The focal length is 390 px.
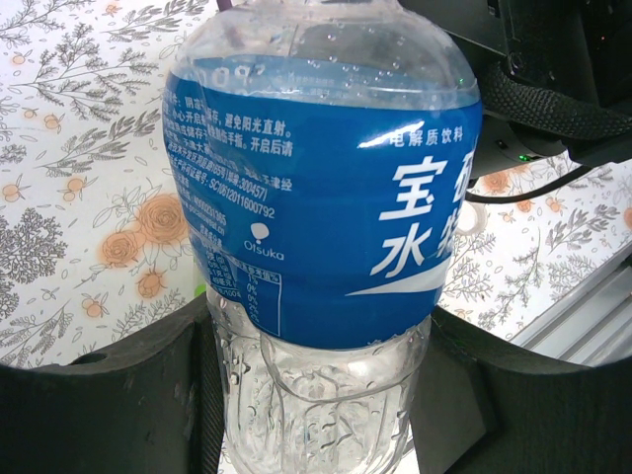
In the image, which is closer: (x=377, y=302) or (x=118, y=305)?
(x=377, y=302)

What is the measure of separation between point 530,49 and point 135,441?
15.8cm

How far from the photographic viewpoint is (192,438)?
3.64 inches

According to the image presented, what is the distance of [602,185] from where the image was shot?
436 mm

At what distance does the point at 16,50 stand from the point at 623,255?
63.6cm

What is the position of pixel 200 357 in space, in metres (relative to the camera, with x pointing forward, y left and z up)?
(0.097, 0.028, -0.030)

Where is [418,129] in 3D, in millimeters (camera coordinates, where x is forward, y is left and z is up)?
(57, -16, 16)

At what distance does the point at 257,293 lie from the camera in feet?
0.24

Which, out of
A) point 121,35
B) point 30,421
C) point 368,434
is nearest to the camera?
point 30,421

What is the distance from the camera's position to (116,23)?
1.207 feet

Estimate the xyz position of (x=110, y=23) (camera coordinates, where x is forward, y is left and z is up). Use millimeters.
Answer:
(367, 194, 206)

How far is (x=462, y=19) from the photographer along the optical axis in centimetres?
11.8

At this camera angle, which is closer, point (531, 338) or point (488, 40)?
point (488, 40)

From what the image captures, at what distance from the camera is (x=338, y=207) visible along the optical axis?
0.191ft

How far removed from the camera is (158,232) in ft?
1.07

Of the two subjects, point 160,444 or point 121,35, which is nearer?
point 160,444

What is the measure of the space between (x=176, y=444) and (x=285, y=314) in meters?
0.04

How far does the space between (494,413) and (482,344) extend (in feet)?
0.07

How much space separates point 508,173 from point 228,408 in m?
0.40

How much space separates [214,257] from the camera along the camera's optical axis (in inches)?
3.08

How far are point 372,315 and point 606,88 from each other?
0.12 metres

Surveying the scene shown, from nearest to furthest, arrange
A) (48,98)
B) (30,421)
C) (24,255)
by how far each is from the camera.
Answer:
(30,421), (24,255), (48,98)

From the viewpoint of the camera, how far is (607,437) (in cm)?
4.3
